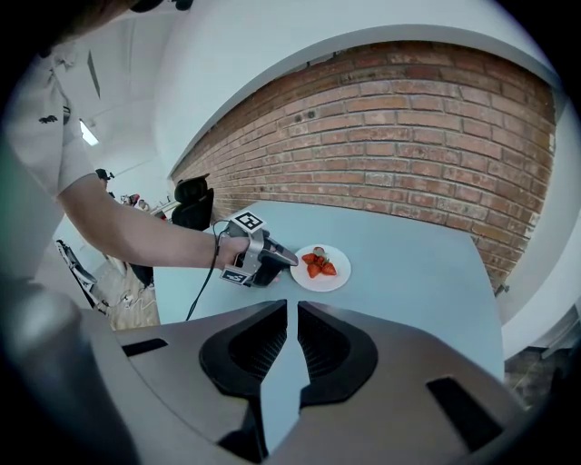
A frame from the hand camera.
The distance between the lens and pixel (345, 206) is 62.4 centimeters.
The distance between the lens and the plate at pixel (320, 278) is 31.4 centimeters.
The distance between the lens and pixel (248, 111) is 65.0 centimeters.
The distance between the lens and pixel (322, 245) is 41.5 centimeters.
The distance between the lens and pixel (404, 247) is 34.1 centimeters.
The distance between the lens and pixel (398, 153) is 38.2 centimeters.
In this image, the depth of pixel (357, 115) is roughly 39.5 centimeters.
